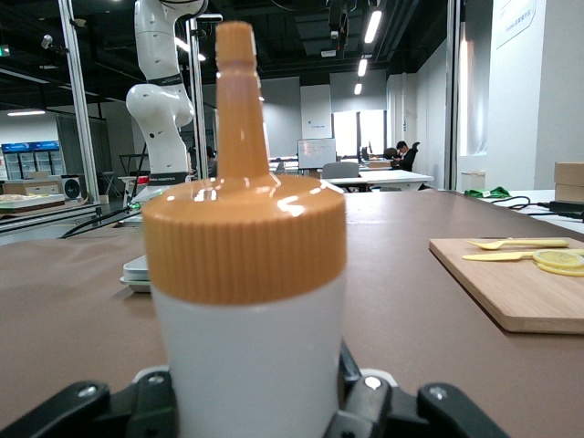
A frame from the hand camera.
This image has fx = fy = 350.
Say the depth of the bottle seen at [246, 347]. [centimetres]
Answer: 8.7cm
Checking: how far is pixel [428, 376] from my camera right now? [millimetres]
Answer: 274mm
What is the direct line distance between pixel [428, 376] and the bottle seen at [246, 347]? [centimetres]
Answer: 23.8cm
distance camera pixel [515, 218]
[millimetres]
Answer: 889mm
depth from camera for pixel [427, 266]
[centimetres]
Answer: 54.5cm
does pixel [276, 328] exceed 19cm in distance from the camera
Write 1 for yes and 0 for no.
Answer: 0
